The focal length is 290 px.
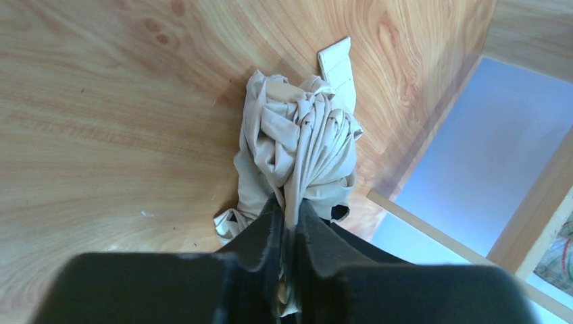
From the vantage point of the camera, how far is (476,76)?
700mm

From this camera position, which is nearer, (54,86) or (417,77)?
(54,86)

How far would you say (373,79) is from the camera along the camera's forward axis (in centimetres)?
24.5

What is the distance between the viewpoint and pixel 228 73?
12.4 cm

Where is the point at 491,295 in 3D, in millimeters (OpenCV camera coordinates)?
(22, 14, 32)

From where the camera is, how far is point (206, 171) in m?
0.144

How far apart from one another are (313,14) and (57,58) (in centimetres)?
11.2

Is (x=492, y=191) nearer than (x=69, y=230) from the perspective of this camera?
No

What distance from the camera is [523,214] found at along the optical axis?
0.465 meters

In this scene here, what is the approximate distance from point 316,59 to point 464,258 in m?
0.344

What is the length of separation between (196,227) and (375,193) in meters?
0.336

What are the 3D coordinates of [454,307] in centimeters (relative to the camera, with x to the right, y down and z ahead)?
(1.7, 1.5, 3.1)

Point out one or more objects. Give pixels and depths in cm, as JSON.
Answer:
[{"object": "umbrella", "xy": [296, 142], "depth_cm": 12.3}]

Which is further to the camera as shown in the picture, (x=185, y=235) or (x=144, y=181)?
(x=185, y=235)

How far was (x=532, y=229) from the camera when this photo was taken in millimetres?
390

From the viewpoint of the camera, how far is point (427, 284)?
0.106 ft

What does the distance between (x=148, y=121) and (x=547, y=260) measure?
46.5 cm

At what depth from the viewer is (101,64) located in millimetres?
86
